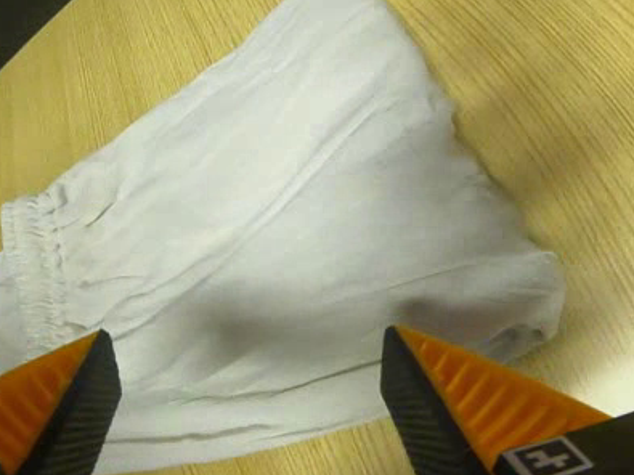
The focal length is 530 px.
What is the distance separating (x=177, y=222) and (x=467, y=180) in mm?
155

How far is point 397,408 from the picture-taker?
0.14 meters

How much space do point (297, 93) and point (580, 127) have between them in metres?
0.14

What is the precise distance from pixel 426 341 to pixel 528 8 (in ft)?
0.66

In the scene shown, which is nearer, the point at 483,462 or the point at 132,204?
the point at 483,462

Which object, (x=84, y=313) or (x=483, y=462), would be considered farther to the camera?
(x=84, y=313)

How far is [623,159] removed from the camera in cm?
20.5

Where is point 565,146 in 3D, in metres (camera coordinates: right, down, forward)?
(0.118, -0.041, 0.218)

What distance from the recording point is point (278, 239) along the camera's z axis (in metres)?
0.22

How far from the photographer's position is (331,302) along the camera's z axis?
211mm

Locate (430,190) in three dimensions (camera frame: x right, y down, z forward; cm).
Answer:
(4.5, -2.0, 19.9)

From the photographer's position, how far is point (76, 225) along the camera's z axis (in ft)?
1.01

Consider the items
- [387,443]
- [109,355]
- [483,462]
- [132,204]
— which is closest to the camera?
[483,462]

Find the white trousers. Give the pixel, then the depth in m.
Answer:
(265, 239), 0.226 m

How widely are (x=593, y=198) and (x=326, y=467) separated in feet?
0.64

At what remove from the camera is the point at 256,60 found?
272mm

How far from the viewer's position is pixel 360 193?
0.21 meters

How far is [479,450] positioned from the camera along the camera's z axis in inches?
3.76
